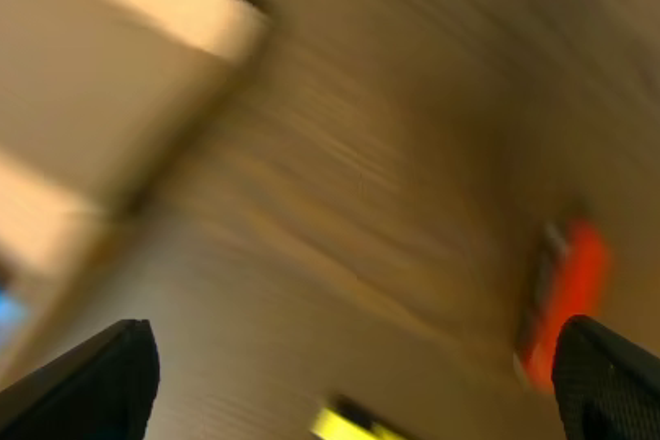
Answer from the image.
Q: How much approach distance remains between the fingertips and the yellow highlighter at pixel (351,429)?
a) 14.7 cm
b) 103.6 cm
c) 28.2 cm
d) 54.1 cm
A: a
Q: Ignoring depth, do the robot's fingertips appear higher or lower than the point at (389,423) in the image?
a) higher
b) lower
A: a
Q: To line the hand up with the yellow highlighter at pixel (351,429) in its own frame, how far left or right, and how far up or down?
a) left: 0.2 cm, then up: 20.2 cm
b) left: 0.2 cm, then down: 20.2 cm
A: b
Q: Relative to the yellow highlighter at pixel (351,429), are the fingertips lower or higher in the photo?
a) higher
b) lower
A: a
